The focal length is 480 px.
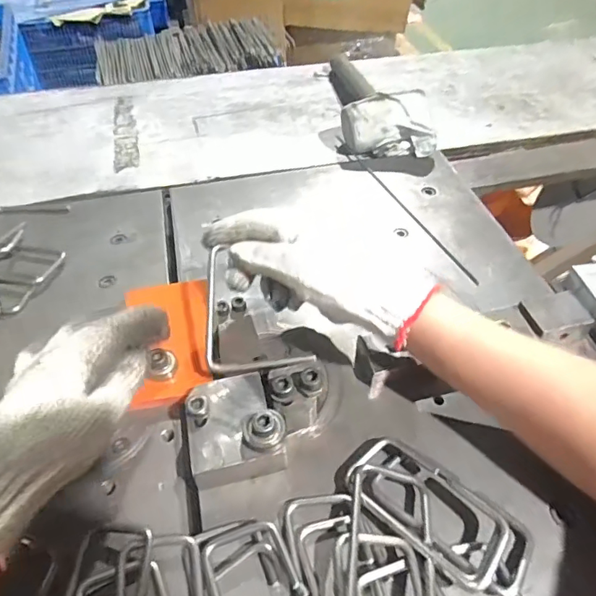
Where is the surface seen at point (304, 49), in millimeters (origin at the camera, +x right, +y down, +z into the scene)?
(31, -1191, 2321)

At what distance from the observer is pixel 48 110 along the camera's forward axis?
0.72 meters

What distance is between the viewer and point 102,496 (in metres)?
0.34

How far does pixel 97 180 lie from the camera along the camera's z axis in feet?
1.95

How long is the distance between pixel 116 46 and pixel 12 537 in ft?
5.75

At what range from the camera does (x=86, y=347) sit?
1.023ft

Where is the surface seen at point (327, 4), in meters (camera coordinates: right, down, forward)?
(0.133, -1.299, 2.138)

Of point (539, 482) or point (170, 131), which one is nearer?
point (539, 482)

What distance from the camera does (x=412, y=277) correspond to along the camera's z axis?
49.2cm

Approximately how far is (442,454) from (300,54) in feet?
7.80

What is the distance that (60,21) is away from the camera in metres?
2.12

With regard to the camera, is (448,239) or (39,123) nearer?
(448,239)

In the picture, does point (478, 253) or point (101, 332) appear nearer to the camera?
point (101, 332)

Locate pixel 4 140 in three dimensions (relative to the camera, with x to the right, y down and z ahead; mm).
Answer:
(-407, -219, 670)

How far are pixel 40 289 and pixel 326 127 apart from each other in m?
0.43

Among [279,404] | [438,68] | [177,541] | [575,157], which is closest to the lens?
[177,541]

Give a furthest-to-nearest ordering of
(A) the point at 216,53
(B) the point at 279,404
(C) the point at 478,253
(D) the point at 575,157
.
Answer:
(A) the point at 216,53 → (D) the point at 575,157 → (C) the point at 478,253 → (B) the point at 279,404

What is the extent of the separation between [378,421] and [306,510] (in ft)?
0.29

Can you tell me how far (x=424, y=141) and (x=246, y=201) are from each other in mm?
239

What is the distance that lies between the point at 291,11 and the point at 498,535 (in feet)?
7.75

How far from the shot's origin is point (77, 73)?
2236 mm

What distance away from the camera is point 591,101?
2.490ft

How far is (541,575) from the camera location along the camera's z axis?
0.30 m
